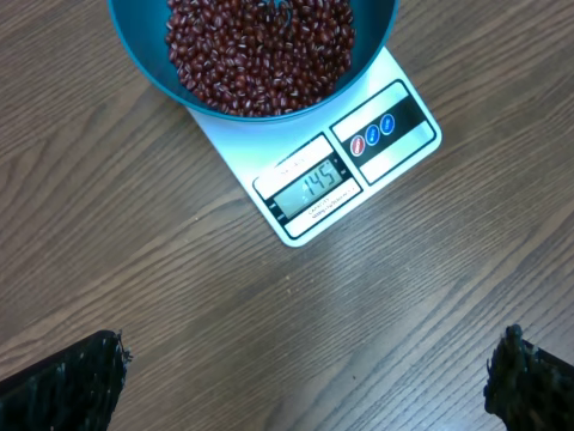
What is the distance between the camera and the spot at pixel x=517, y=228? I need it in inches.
It's roughly 12.1 inches from the lens.
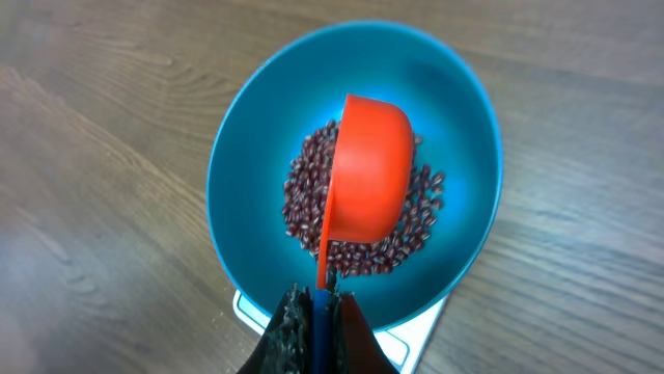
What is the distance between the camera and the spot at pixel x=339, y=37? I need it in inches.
It's roughly 7.7 inches from the lens.
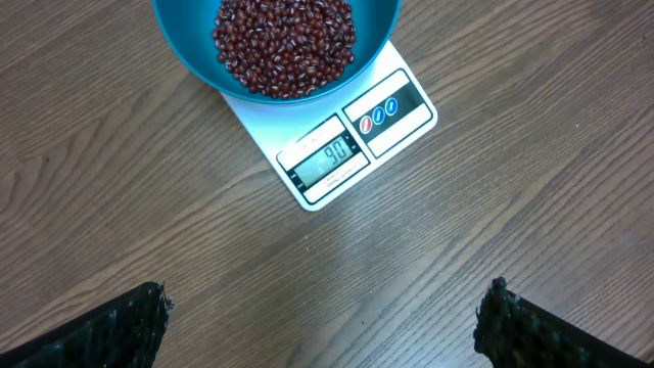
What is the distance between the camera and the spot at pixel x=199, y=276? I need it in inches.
It's roughly 12.3 inches from the lens.
